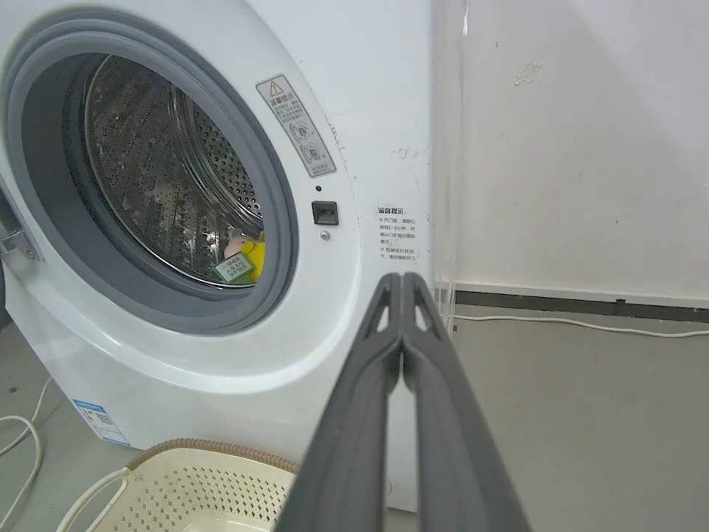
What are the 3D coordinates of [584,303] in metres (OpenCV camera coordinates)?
(0.527, 0.083, 0.773)

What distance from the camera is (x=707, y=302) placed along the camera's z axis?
695 mm

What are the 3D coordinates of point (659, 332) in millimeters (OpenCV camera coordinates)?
(676, 145, 717)

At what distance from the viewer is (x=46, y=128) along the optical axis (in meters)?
0.443

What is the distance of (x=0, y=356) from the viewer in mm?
958

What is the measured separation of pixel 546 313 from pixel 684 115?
0.461m

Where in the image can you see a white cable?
[560,320]

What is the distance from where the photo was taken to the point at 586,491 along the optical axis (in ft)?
1.627

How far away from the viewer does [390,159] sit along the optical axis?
0.281 meters

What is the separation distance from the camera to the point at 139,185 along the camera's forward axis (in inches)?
22.71

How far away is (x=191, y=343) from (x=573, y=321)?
0.769 m

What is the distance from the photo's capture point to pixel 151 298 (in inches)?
20.08

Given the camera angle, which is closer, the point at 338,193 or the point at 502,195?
the point at 338,193

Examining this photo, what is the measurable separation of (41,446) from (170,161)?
0.618m

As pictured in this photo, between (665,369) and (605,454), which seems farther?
(665,369)

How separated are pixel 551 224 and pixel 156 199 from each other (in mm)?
743

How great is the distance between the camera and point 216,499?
20.87 inches

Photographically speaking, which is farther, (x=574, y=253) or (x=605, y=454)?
(x=574, y=253)
